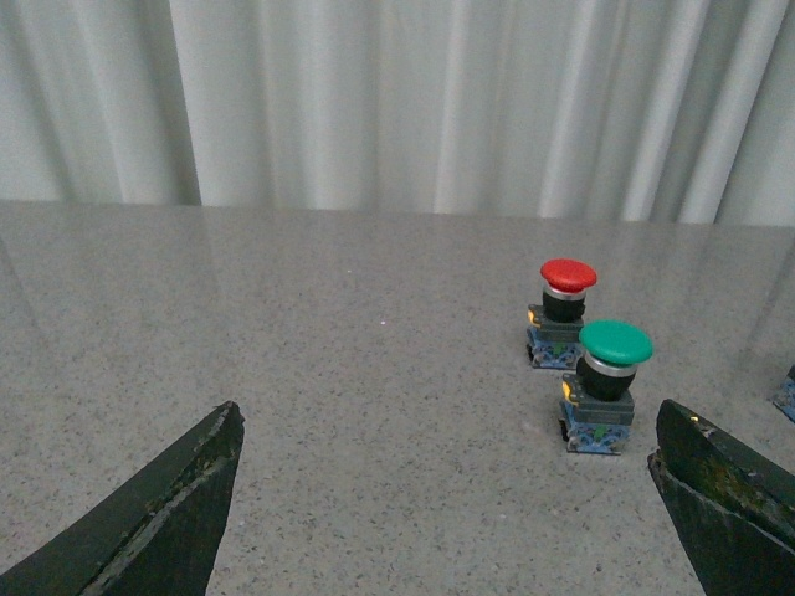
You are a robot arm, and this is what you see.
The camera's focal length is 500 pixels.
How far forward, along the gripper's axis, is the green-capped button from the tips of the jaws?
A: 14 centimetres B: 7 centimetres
A
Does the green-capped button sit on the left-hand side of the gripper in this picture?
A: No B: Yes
A
